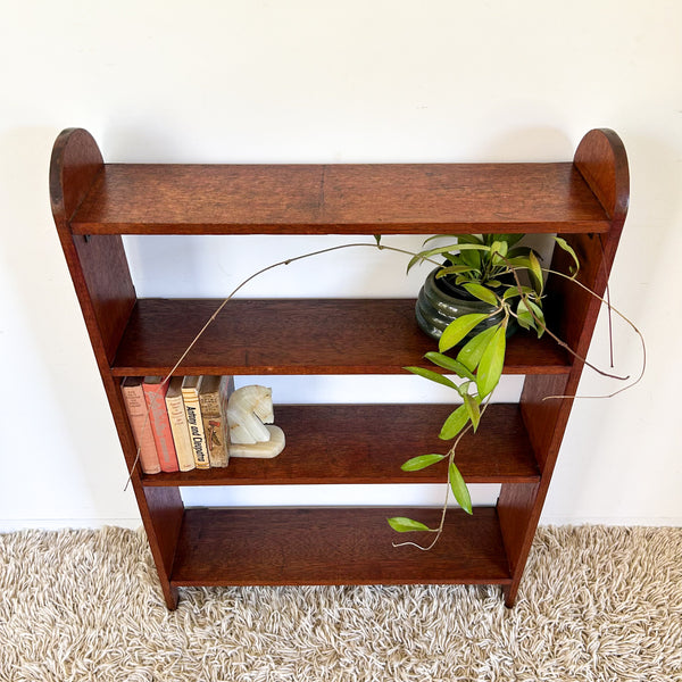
longest extent of the bookcase top shelf at (339,198) = 0.7 metres
width of the dark wood bookshelf at (337,351) = 0.8 metres
distance from the vintage book at (140,423) to the potted plant at (477,330) = 0.6 metres
camera-to-dark wood bookshelf at (337,351) distance = 1.6 metres
estimated 3D distance, the dark wood bookshelf at (337,351) to the dark ceramic planter at (451,308) = 0.2 metres
